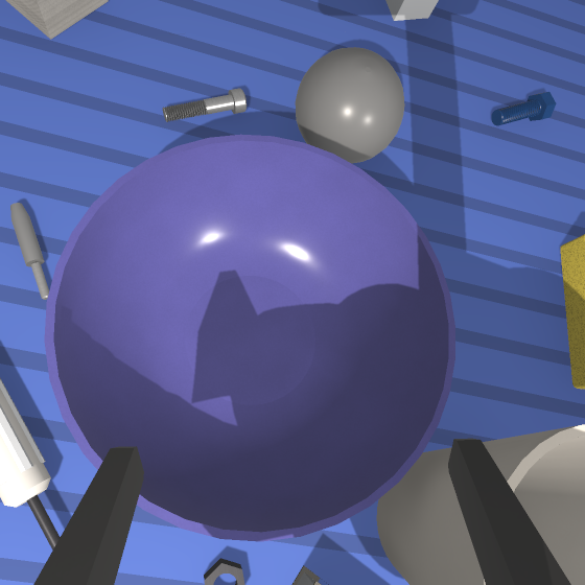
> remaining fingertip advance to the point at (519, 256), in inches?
6.6 inches
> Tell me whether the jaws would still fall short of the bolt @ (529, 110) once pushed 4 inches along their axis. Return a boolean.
True
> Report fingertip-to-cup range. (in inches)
2.7 inches
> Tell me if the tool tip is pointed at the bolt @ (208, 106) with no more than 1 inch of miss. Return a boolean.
False
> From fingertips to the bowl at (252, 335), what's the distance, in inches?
4.5 inches
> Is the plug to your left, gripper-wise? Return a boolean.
True
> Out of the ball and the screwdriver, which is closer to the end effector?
The screwdriver
